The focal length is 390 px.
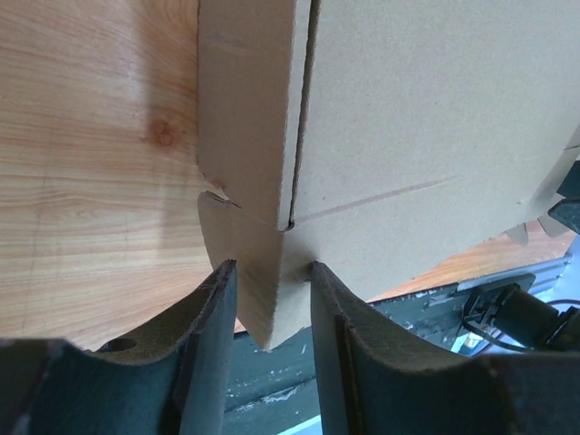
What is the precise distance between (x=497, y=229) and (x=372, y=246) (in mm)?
134

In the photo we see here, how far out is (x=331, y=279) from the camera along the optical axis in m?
0.119

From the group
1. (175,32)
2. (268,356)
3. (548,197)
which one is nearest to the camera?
(175,32)

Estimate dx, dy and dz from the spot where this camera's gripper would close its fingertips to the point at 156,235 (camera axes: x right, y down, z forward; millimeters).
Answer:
(-53, -11, 23)

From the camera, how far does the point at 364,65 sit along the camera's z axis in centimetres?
12.0

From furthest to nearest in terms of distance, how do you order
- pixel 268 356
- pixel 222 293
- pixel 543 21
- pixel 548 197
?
1. pixel 548 197
2. pixel 268 356
3. pixel 543 21
4. pixel 222 293

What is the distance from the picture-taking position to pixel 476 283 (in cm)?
47.0

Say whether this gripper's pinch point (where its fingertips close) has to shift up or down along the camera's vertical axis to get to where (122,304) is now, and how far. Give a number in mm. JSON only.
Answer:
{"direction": "down", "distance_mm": 21}

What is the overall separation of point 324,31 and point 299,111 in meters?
0.022

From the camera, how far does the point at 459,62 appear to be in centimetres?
14.8

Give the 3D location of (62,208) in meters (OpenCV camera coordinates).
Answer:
(-0.085, -0.003, 0.142)

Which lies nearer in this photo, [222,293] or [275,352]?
[222,293]

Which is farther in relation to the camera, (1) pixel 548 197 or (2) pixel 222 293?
(1) pixel 548 197

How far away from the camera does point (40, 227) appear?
140 mm

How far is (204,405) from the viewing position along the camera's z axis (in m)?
0.076

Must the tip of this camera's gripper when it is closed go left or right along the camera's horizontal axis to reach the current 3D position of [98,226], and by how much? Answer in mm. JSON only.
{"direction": "left", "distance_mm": 70}

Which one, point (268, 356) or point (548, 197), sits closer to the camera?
point (268, 356)

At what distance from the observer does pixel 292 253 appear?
0.137 metres

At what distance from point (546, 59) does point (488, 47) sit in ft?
0.193

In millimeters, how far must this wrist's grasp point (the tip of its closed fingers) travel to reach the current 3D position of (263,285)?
8

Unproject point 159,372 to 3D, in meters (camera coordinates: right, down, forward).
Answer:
(-0.016, 0.020, 0.049)

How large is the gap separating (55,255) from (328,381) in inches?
4.61

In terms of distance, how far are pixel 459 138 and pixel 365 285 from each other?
3.05 inches

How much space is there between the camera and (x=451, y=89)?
15.3cm

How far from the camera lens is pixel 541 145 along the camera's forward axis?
0.777 feet

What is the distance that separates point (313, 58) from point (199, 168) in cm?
7.6

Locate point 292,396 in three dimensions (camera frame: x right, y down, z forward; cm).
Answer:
(0.2, 14.1, 30.6)
